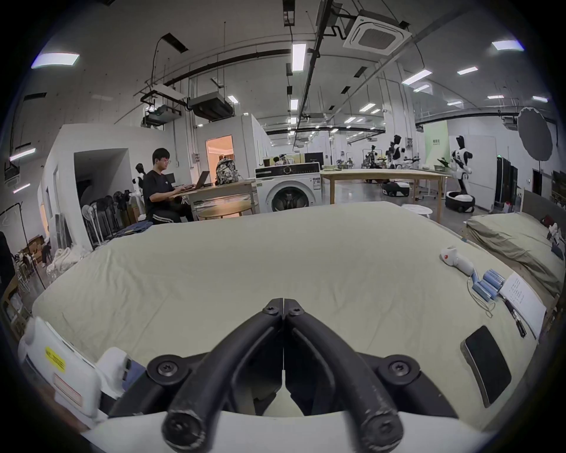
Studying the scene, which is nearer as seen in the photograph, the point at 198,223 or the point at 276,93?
the point at 198,223

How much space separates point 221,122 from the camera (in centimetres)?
548.9

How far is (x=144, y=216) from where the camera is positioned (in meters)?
2.985

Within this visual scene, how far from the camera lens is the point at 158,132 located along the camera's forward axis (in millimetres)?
4330

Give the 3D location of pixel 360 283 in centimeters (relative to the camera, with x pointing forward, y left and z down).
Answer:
(35.4, -18.4, 13.5)

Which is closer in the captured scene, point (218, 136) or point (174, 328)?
point (174, 328)

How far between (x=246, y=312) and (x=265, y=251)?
0.863 ft

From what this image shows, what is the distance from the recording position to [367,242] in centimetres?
52.7

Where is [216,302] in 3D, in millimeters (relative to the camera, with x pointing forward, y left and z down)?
(346, 155, 177)

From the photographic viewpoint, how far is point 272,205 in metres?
1.570

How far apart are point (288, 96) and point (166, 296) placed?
964.1 centimetres

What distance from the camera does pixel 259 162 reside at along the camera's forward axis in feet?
21.642

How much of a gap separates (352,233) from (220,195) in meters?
1.445

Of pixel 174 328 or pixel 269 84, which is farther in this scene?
pixel 269 84

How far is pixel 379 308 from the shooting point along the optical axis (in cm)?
27.5

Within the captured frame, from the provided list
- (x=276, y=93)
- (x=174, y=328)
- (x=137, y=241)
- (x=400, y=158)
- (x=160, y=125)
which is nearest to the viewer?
(x=174, y=328)

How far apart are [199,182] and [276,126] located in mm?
7820

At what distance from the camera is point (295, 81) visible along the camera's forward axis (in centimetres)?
608.5

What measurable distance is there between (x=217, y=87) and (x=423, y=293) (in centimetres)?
889.5

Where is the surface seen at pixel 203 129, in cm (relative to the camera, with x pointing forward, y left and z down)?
(555.8, 319.2, -392.1)

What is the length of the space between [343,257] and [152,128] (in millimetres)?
6972

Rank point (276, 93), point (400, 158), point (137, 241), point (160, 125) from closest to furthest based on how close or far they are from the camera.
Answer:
point (137, 241), point (400, 158), point (160, 125), point (276, 93)

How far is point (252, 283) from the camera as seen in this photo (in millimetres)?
409
